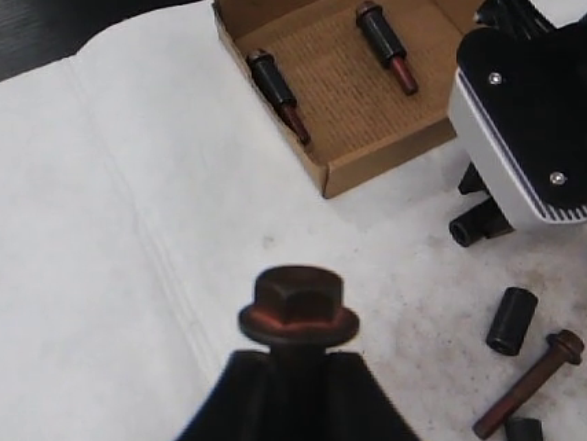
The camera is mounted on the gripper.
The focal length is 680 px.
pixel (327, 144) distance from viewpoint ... 436 mm
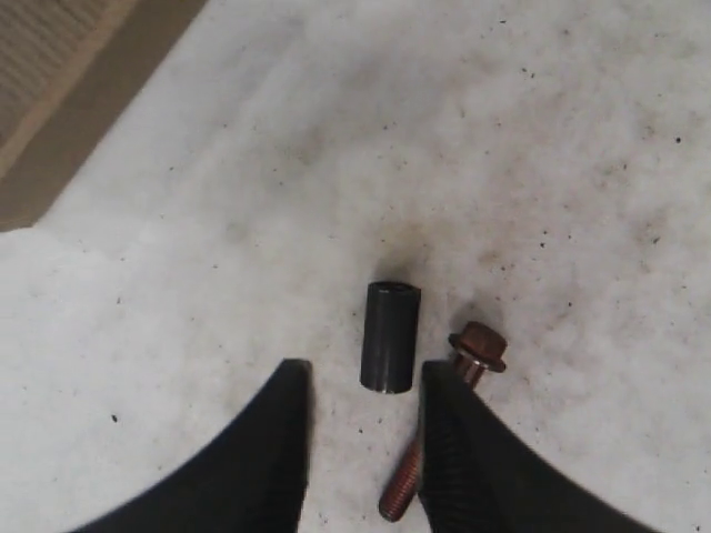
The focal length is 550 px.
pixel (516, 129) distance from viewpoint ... 185 mm
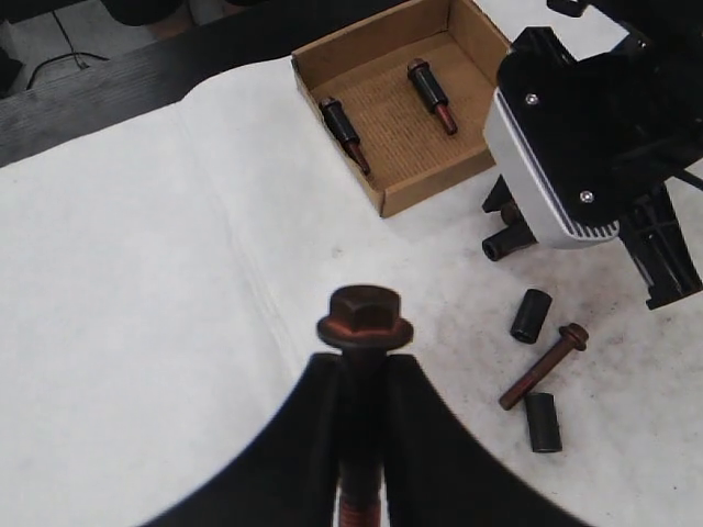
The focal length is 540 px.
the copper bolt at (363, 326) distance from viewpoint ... 107 mm
